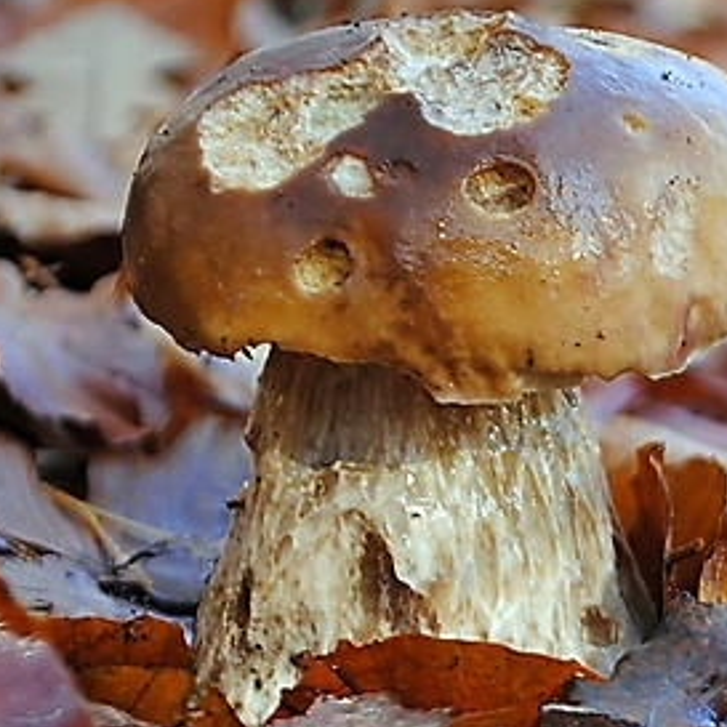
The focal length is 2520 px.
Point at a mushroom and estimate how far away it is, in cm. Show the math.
Position in the image: (446, 315)
Edge pixels: (238, 709), (600, 33)
Size in the image = √((600 − 238)² + (709 − 33)²) = 767 px
Physical size ≈ 10.3 cm
Distance = focal length × physical size ÷ size in the image = 2520 × 10.3 ÷ 767 = 33.8 cm
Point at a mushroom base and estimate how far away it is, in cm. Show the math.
Position in the image: (408, 531)
Edge pixels: (227, 547), (611, 509)
Size in the image = √((611 − 227)² + (547 − 509)²) = 386 px
Physical size ≈ 5.5 cm
Distance = focal length × physical size ÷ size in the image = 2520 × 5.5 ÷ 386 = 35.9 cm
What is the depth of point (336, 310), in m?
0.324
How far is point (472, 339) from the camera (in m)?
0.324
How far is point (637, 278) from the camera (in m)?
0.328
